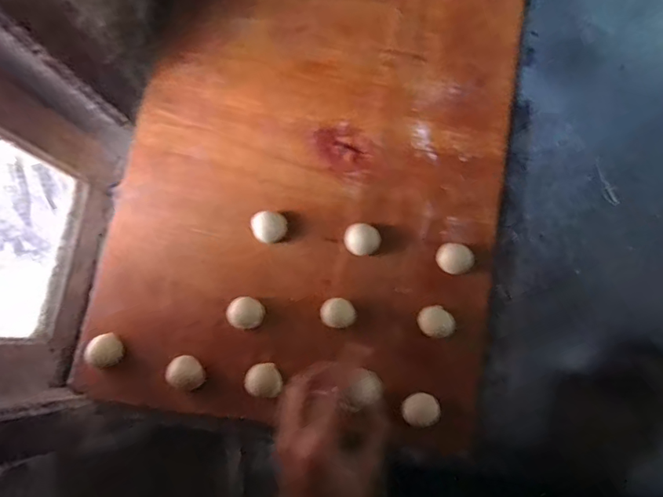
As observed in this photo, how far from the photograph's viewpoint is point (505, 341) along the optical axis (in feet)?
1.578

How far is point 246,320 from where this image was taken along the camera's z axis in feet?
1.601

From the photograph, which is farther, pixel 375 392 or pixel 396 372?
pixel 396 372

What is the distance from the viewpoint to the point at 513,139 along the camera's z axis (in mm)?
518

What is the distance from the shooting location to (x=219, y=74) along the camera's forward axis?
22.61 inches

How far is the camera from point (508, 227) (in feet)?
1.625

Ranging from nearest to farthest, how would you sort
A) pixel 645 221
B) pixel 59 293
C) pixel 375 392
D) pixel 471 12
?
1. pixel 375 392
2. pixel 645 221
3. pixel 471 12
4. pixel 59 293

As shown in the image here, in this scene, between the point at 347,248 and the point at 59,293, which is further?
the point at 59,293

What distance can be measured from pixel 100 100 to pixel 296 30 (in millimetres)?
237

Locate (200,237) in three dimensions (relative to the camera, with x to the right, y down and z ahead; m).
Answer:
(-0.139, -0.010, 0.536)

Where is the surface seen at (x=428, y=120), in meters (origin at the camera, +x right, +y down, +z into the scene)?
(0.113, -0.147, 0.529)

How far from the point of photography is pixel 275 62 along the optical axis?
22.52 inches

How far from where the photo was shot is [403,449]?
0.460 meters

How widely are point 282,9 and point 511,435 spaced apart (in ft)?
1.822

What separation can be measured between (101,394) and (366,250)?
11.95 inches

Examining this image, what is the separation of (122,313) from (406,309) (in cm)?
29.5

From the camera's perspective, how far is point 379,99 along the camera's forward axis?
1.787 feet

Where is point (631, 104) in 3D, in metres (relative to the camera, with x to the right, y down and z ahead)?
(0.348, -0.167, 0.499)

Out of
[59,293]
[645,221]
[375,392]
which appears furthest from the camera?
[59,293]

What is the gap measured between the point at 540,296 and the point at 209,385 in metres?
0.365

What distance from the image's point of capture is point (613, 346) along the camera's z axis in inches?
18.14

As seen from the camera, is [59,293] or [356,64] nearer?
[356,64]

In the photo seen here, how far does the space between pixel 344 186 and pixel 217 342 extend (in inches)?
8.51
